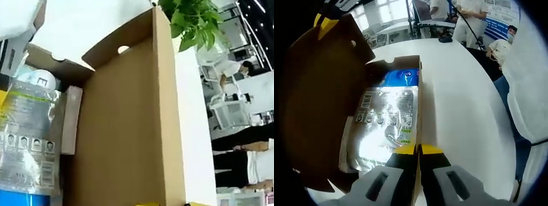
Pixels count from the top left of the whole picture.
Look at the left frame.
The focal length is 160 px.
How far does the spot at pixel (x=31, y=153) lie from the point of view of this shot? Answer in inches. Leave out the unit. 7.2
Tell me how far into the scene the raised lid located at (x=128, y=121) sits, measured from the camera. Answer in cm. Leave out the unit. 18.0
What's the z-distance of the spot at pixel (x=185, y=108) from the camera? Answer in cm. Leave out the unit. 71.5
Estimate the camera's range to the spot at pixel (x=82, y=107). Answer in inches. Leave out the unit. 10.4
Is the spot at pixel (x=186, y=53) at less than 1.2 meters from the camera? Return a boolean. True
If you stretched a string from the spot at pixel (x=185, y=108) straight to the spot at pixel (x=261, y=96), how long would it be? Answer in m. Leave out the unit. 4.852
